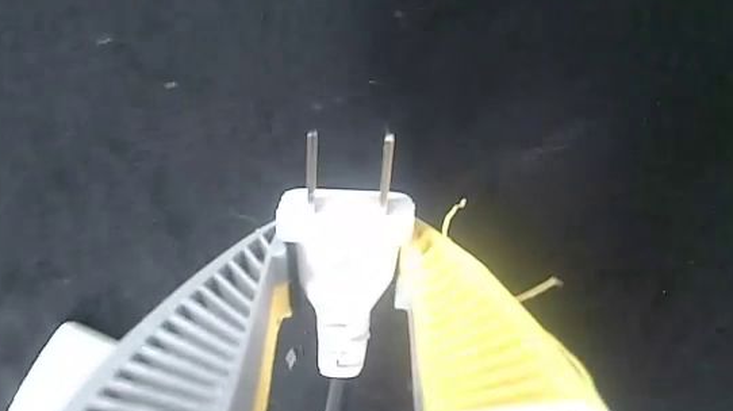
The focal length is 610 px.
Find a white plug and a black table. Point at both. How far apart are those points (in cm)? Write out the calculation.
White plug: at (345, 276), depth ≈ 12.2 cm
Black table: at (609, 39), depth ≈ 14.9 cm
Difference across the image ≈ 8.1 cm
Depth difference = 14.9 − 12.2 = 2.7 cm
Total distance = √(difference across the image² + depth difference²) = √(8.1² + 2.7²) = 8.5 cm
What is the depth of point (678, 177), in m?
0.164
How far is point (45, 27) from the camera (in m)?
0.148
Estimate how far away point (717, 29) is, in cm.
14.8
